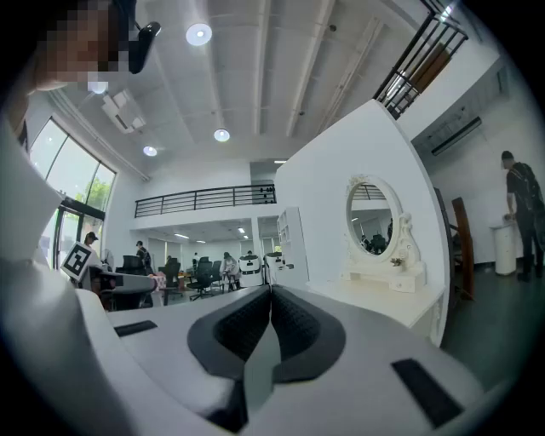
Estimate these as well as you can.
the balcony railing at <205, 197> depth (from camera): 14.5 ft
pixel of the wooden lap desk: Not found
